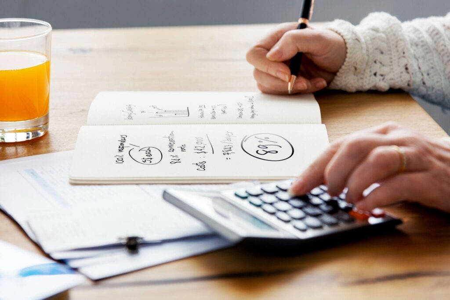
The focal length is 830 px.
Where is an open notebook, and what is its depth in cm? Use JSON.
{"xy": [195, 138], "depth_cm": 73.0}
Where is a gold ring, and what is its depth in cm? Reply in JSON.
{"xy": [401, 158], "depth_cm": 59.2}
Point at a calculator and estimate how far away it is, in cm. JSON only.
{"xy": [282, 216], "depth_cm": 57.7}
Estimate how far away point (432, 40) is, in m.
0.91
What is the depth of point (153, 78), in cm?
91.7
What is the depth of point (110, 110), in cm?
78.8
